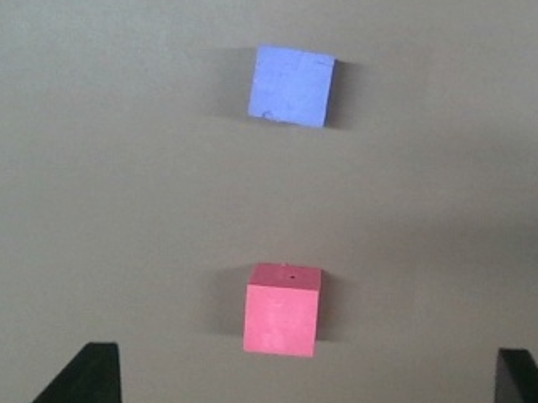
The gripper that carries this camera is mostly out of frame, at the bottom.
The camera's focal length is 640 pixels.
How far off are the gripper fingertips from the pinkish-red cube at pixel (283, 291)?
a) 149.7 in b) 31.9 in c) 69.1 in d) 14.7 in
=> d) 14.7 in
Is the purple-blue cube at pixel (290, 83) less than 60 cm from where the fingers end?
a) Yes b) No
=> a) Yes
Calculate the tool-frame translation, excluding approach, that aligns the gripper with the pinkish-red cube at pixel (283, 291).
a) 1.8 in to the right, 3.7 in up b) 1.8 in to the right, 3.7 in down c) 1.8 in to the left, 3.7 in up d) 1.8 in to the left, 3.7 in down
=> d) 1.8 in to the left, 3.7 in down
